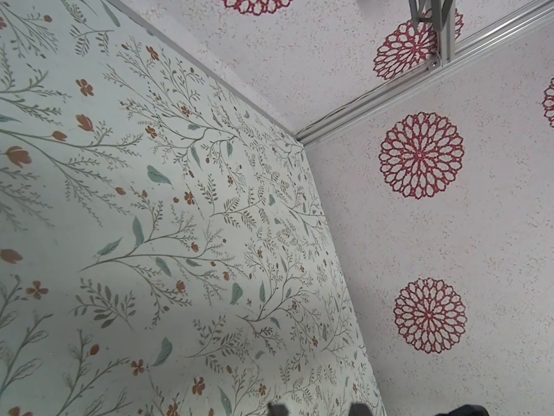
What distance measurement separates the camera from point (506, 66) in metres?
0.733

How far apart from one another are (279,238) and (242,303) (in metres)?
0.173

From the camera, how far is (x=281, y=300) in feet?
1.699

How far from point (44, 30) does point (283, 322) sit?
41.2cm

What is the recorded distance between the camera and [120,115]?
0.386m

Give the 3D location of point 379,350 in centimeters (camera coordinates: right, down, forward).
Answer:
(26.2, 34.2, 79.7)

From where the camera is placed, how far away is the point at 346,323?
2.325ft

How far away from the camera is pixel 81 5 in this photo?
0.402m

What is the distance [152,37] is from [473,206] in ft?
2.323

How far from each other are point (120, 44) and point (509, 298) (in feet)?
2.740

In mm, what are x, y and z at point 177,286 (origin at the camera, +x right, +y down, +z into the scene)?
(-99, 77, 357)

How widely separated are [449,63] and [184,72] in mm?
619

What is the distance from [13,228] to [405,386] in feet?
2.668

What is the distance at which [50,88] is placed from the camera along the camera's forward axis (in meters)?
0.329

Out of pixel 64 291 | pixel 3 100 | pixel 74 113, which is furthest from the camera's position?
pixel 74 113

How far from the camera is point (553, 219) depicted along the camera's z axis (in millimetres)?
653

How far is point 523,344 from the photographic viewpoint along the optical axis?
0.653 metres

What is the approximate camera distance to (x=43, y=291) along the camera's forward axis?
0.838 feet

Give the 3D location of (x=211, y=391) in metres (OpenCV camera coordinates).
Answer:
(-0.064, 0.176, 0.338)

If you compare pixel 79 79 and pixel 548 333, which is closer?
pixel 79 79

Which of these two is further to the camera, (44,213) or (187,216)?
(187,216)

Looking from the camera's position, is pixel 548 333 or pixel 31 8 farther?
pixel 548 333

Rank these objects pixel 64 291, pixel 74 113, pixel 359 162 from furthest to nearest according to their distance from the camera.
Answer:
pixel 359 162, pixel 74 113, pixel 64 291
